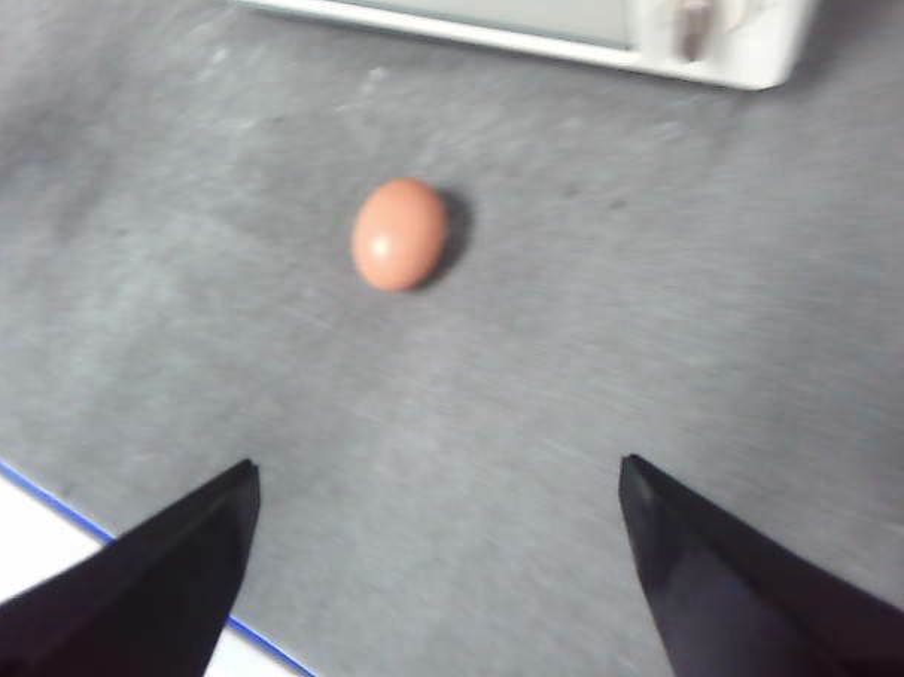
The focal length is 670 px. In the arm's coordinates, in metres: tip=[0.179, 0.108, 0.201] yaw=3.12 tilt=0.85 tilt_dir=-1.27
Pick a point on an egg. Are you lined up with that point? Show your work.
Egg: at (399, 234)
Going straight down, the gripper lands at: (589, 560)
Gap right in the image ≈ -0.070 m
Gap up in the image ≈ 0.143 m
Image right, in the arm's axes = (cos(yaw), sin(yaw)) = (cos(3.12), sin(3.12)) = (-1.000, 0.022)
Image up, in the arm's axes = (-sin(yaw), cos(yaw)) = (-0.022, -1.000)
Move = gap right × image right + gap up × image up = -0.070 × (-1.000, 0.022) + 0.143 × (-0.022, -1.000) = (0.067, -0.145) m
Target = tip + move = (0.179, 0.108) + (0.067, -0.145) = (0.246, -0.037) m
Length of the move = √(0.067² + (-0.145)²) = 0.160 m
Lined up (within 0.02 m)? 0.160 ≥ 0.02, so no
